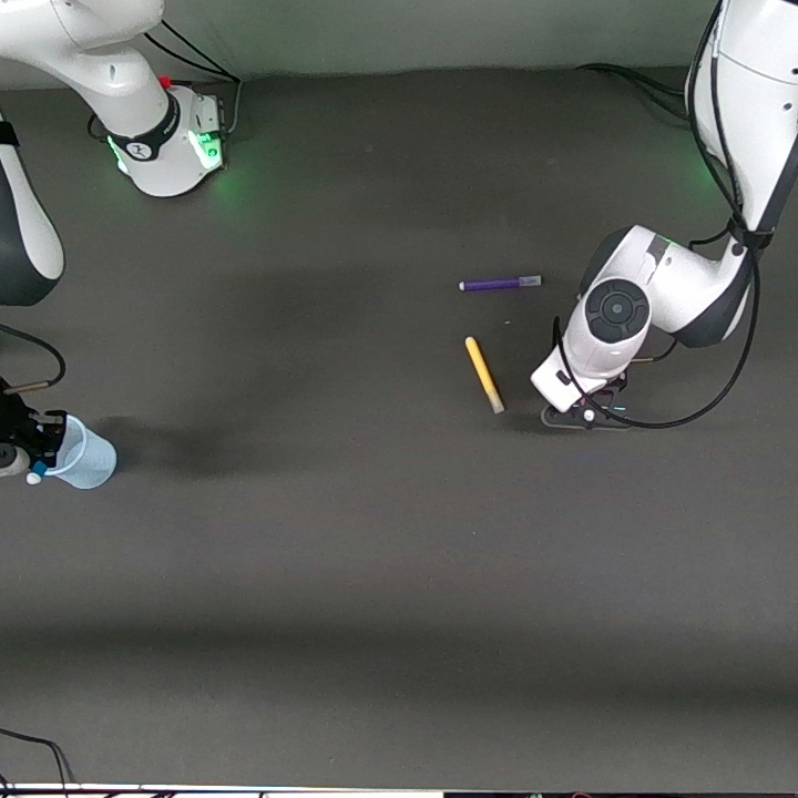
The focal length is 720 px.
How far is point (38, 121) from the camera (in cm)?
134.3
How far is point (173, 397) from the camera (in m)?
1.135
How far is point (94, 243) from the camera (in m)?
1.239
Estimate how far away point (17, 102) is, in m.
1.358
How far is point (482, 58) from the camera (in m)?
1.322
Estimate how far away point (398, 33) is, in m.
1.274
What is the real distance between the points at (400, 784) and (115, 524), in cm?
54.5
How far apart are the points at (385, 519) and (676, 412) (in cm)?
46.4
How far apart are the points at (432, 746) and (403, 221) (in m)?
0.806
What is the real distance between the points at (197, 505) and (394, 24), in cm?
87.4
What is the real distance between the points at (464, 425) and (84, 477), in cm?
57.4
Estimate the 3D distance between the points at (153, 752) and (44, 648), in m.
0.214
